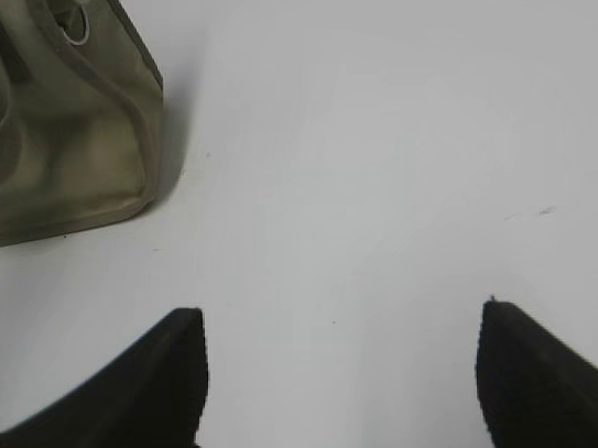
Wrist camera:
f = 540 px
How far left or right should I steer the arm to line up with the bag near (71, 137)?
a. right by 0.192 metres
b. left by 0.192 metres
b.
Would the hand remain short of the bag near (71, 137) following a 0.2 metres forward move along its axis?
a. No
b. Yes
b.
